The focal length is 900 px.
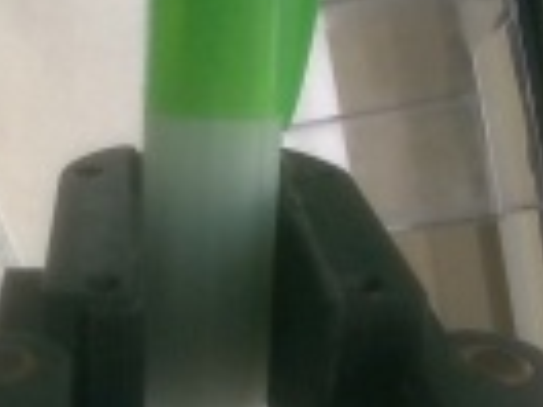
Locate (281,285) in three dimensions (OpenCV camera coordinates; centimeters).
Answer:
(0.1, 0.8, 8.6)

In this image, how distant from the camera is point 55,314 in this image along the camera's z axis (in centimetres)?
7.1

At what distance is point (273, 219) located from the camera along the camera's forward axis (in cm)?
8.6

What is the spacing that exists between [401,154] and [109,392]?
0.839 feet

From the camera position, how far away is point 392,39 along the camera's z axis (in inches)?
12.46

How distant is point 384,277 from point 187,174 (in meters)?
0.02

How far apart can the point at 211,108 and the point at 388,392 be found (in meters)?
0.03

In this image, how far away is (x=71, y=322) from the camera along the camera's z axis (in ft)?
0.23

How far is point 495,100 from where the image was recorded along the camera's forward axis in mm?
365

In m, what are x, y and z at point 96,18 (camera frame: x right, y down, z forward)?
(-0.047, -0.049, 0.233)

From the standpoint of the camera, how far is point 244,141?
81 millimetres

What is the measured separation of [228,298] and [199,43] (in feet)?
0.08

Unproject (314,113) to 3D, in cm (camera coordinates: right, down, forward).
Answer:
(1.4, -3.3, 32.5)

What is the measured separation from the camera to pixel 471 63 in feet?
1.02

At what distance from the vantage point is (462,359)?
0.07 m

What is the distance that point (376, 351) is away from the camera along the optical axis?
0.07 metres
